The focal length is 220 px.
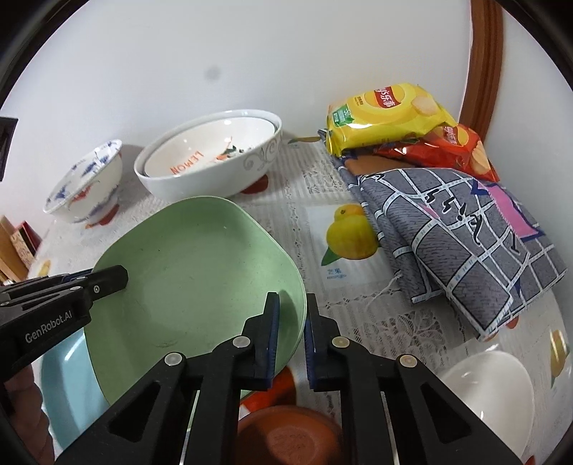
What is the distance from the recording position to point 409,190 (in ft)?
0.62

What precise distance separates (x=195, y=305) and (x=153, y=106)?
34.6 cm

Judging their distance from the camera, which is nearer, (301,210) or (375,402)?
(375,402)

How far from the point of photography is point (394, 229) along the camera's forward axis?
17.5 cm

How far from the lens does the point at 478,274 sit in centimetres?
10.5

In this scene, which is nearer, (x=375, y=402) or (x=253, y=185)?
(x=375, y=402)

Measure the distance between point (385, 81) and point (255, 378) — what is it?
17.59 inches

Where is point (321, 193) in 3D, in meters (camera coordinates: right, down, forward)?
(0.036, -0.060, 0.254)

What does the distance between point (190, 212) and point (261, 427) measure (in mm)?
156

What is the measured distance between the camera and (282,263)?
4.83 inches

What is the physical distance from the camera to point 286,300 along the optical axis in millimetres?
118

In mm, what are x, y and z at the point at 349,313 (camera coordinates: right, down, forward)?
(45, 54, 163)

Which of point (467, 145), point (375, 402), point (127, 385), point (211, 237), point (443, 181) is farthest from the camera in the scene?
point (467, 145)

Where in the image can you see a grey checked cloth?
(458, 236)

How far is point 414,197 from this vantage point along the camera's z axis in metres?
0.18

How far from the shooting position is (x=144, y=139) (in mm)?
302

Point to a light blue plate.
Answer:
(68, 372)

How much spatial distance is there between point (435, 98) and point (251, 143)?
0.39 meters

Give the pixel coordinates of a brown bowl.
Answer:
(287,436)

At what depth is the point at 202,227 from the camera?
160 millimetres
